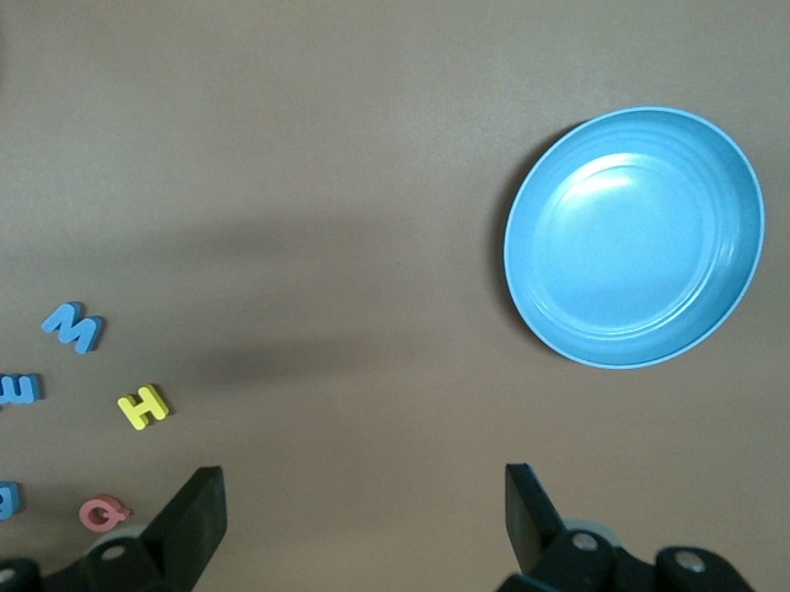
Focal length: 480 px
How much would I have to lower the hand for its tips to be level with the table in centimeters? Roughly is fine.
~23 cm.
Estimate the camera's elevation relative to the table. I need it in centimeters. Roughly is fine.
~38 cm.
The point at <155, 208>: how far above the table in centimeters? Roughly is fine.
~0 cm.
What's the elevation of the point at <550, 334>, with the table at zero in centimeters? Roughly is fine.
~2 cm.
